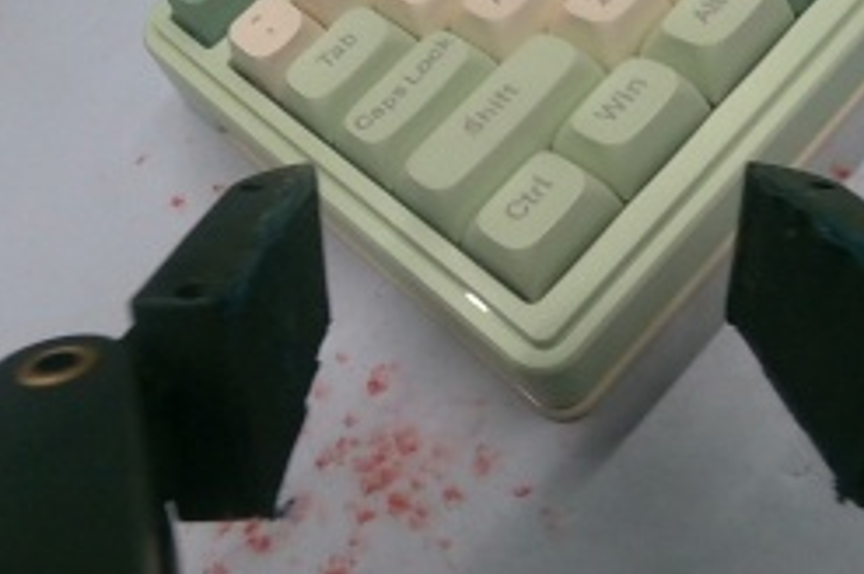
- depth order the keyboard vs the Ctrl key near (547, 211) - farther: The keyboard
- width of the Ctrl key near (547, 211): 2 cm
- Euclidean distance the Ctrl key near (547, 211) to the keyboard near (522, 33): 4 cm
